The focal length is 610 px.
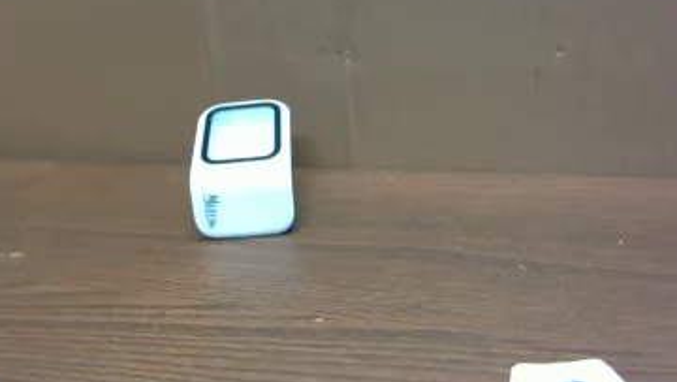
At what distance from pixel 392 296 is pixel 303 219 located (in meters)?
0.146

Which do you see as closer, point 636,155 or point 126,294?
point 126,294

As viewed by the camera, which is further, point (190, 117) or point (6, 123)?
point (6, 123)

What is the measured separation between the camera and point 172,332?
1.385 feet

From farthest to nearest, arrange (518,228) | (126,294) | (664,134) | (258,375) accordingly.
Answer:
1. (664,134)
2. (518,228)
3. (126,294)
4. (258,375)

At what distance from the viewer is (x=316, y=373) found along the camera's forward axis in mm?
379

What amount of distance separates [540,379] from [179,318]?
24.2 centimetres

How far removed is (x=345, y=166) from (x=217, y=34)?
0.199 metres

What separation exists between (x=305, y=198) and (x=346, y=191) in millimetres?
43

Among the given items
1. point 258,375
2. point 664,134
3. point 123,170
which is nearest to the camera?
point 258,375

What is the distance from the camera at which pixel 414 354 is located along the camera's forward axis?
392 mm

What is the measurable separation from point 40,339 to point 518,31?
18.79 inches

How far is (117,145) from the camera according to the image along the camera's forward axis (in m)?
0.751

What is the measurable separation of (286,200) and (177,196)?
0.161m

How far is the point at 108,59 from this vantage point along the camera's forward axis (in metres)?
0.701

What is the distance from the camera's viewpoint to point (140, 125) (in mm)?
727

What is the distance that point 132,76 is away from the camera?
2.298 feet

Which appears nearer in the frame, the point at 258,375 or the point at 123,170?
the point at 258,375

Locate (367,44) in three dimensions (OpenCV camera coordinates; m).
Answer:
(0.026, -0.145, 0.612)

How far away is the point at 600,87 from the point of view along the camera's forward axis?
57.6 centimetres

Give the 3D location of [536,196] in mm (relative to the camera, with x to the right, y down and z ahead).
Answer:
(174, 5, 576)

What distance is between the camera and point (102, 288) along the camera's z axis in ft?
1.568

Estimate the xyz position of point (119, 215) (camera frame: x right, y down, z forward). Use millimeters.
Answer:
(-223, 25, 597)
